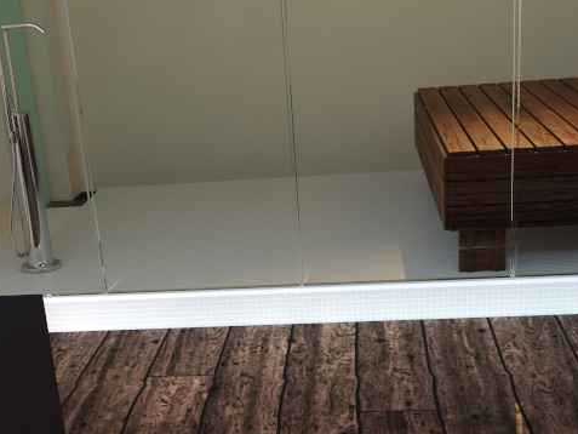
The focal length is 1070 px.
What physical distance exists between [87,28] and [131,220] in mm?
633

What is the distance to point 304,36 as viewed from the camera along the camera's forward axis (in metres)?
3.41

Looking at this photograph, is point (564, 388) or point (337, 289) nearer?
point (564, 388)

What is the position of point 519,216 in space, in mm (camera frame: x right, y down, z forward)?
(728, 3, 3526)

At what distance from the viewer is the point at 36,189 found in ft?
11.7

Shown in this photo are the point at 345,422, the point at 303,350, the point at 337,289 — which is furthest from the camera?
the point at 337,289

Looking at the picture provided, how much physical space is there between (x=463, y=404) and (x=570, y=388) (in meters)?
0.31

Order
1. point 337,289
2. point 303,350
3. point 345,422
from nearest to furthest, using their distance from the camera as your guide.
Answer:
1. point 345,422
2. point 303,350
3. point 337,289

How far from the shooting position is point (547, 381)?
3049mm

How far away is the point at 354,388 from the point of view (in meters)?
3.06

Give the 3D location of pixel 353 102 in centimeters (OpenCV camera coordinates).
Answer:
(20, -35, 345)

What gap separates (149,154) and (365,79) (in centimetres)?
73

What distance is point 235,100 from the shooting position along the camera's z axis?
346 cm

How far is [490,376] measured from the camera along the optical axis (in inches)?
122

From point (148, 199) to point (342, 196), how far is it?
637 millimetres

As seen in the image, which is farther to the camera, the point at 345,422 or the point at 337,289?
the point at 337,289

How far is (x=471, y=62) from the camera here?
3.40 m

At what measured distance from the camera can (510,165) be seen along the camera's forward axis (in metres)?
3.48

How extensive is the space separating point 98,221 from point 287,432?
1.16 m

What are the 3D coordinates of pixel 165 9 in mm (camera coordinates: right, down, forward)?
(-387, -643, 3404)

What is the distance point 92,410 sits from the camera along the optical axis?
3003mm

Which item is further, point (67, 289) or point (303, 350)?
point (67, 289)

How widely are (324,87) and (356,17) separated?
0.76ft
